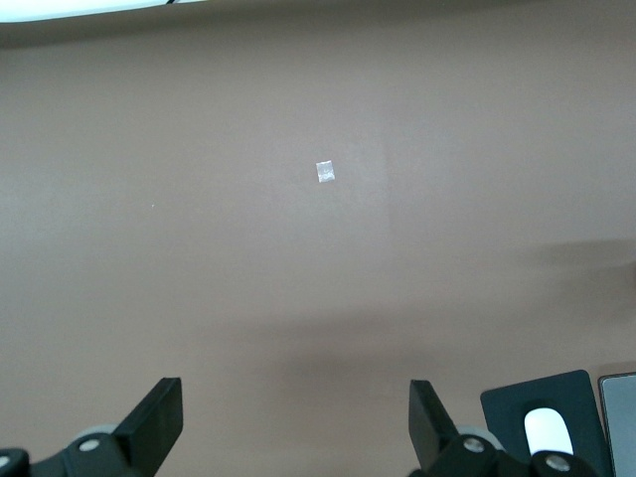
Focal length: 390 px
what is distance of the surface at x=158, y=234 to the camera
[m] I'd say 0.608 m.
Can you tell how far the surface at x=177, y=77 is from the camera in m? It's 0.595 m away.
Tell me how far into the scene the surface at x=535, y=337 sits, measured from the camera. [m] The camera is 0.568 m from the surface at x=535, y=337.
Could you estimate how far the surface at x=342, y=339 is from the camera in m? Its depth is about 0.591 m.
